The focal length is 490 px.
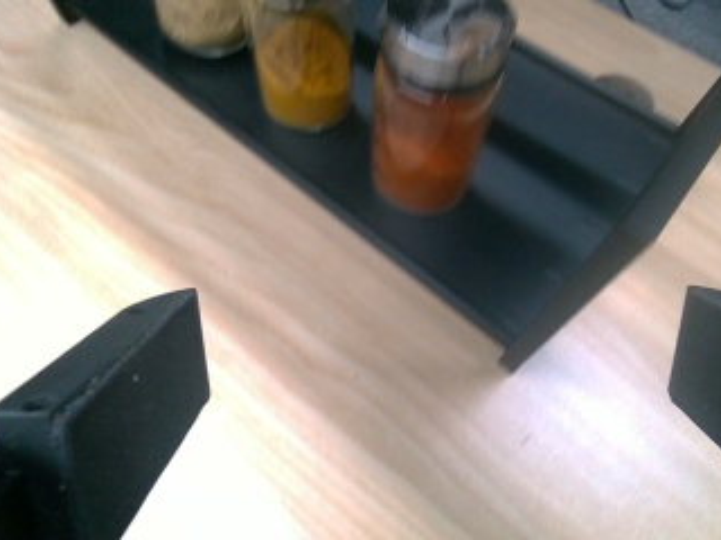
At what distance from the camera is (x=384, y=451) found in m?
0.227

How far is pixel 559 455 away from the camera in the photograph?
226mm

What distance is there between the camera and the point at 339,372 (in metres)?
0.245

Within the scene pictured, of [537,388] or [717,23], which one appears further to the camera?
[717,23]

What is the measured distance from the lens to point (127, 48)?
351 mm

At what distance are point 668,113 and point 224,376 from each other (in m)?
0.344

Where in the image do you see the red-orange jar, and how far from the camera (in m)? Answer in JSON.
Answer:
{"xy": [433, 111], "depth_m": 0.235}

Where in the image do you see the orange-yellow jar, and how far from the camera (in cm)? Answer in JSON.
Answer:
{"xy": [303, 61], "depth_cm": 28.4}

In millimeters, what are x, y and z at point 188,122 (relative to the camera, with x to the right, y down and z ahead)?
(-110, -95, 323)

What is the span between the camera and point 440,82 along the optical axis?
22.3 centimetres

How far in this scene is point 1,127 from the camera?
318mm

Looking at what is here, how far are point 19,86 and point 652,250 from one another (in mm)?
415

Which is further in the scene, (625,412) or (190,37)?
(190,37)

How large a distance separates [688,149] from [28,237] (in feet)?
1.037

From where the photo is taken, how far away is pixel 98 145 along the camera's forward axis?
0.313 metres

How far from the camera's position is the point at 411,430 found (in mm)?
232

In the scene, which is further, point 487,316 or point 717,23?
point 717,23

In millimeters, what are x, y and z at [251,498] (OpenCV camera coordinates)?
(-47, 100, 217)

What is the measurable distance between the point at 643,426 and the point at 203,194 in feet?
0.884
